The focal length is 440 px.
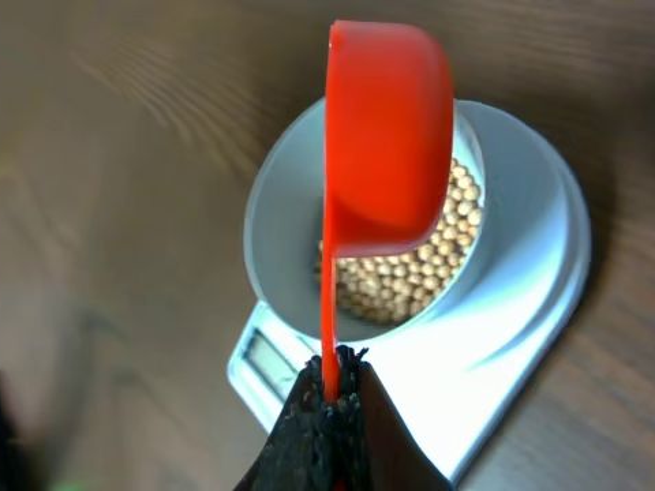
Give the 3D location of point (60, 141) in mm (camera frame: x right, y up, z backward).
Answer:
(-388, 152, -637)

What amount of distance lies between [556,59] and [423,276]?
14.9 centimetres

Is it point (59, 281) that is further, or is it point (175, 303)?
point (59, 281)

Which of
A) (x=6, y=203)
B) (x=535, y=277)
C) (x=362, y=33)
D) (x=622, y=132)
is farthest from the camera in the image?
(x=6, y=203)

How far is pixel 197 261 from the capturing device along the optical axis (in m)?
0.378

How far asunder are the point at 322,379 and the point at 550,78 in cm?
23.1

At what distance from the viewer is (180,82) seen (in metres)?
0.480

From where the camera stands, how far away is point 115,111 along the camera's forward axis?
0.556 meters

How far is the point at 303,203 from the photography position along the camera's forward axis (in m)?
0.241

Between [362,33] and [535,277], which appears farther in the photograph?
[535,277]

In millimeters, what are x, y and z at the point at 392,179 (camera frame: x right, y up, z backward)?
(15, 15, -101)

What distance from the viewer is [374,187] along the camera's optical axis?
10.2 cm

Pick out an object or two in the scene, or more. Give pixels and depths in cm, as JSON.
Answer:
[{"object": "bowl", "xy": [288, 224], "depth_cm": 23.6}, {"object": "scoop", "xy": [386, 138], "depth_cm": 10.1}]

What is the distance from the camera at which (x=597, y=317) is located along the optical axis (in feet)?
0.655

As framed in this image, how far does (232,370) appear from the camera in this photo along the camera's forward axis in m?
0.299

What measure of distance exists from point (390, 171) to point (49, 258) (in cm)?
58.1

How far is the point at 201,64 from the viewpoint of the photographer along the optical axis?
0.465 metres

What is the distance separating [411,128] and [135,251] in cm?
39.9
